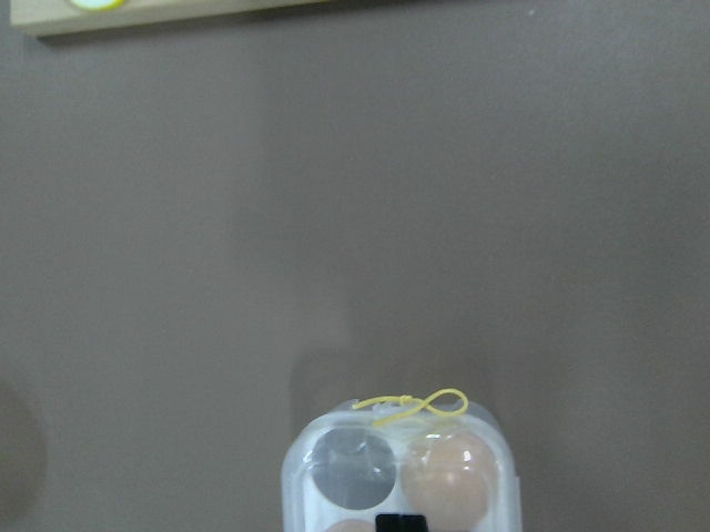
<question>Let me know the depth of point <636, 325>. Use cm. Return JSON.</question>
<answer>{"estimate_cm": 24.8}</answer>
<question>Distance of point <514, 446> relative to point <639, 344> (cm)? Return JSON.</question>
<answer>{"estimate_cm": 7.9}</answer>
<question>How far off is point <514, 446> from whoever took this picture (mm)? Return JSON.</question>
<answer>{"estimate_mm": 261}</answer>
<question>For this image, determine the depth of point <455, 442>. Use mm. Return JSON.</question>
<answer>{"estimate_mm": 219}</answer>
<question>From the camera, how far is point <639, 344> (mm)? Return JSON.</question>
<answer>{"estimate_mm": 248}</answer>
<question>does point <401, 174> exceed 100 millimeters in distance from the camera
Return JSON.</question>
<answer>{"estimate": true}</answer>
